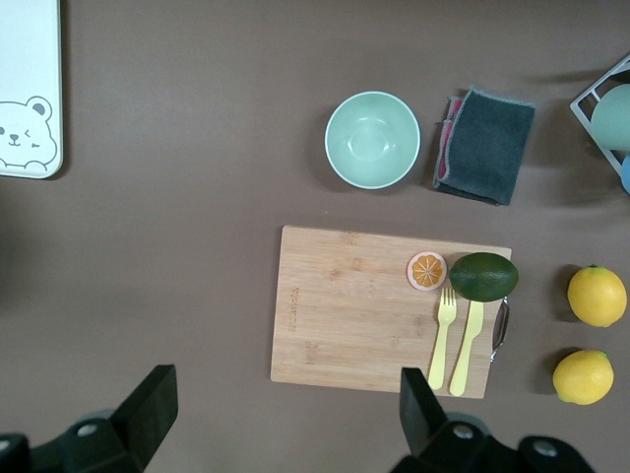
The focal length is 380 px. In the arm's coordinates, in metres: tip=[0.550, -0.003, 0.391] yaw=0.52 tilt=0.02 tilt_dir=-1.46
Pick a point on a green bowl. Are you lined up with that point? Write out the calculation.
Green bowl: at (372, 130)
Going straight down, the gripper lands at: (309, 243)
Gap right in the image ≈ 0.087 m
Gap up in the image ≈ 0.153 m
Image right, in the arm's axes = (cos(yaw), sin(yaw)) = (cos(0.52), sin(0.52)) = (0.868, 0.497)
Image up, in the arm's axes = (-sin(yaw), cos(yaw)) = (-0.497, 0.868)
Move = gap right * image right + gap up * image up = 0.087 * (0.868, 0.497) + 0.153 * (-0.497, 0.868) = (-0.001, 0.176) m
Goal = tip + move = (0.550, -0.003) + (-0.001, 0.176) = (0.549, 0.173) m
Distance to move = sqrt((-0.001)^2 + 0.176^2) = 0.176 m
Lined up (within 0.02 m)? 0.176 >= 0.02, so no
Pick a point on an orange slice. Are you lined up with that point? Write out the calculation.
Orange slice: at (427, 266)
Going straight down, the gripper lands at: (309, 243)
Gap right in the image ≈ 0.166 m
Gap up in the image ≈ -0.035 m
Image right, in the arm's axes = (cos(yaw), sin(yaw)) = (cos(0.52), sin(0.52)) = (0.868, 0.497)
Image up, in the arm's axes = (-sin(yaw), cos(yaw)) = (-0.497, 0.868)
Move = gap right * image right + gap up * image up = 0.166 * (0.868, 0.497) + (-0.035) * (-0.497, 0.868) = (0.161, 0.052) m
Goal = tip + move = (0.550, -0.003) + (0.161, 0.052) = (0.711, 0.049) m
Distance to move = sqrt(0.161^2 + 0.052^2) = 0.169 m
Lined up (within 0.02 m)? 0.169 >= 0.02, so no
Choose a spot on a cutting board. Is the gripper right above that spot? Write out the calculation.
Cutting board: at (352, 322)
Going straight down, the gripper lands at: (309, 243)
Gap right in the image ≈ 0.060 m
Gap up in the image ≈ -0.120 m
Image right, in the arm's axes = (cos(yaw), sin(yaw)) = (cos(0.52), sin(0.52)) = (0.868, 0.497)
Image up, in the arm's axes = (-sin(yaw), cos(yaw)) = (-0.497, 0.868)
Move = gap right * image right + gap up * image up = 0.060 * (0.868, 0.497) + (-0.120) * (-0.497, 0.868) = (0.112, -0.074) m
Goal = tip + move = (0.550, -0.003) + (0.112, -0.074) = (0.662, -0.077) m
Distance to move = sqrt(0.112^2 + (-0.074)^2) = 0.134 m
Lined up (within 0.02 m)? 0.134 >= 0.02, so no
